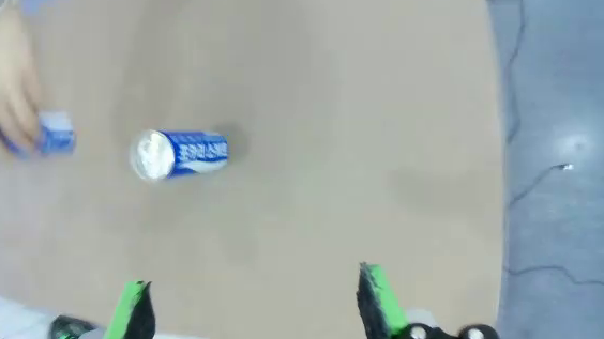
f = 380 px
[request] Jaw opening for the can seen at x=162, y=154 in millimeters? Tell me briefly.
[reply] Around 45mm, I'd say.
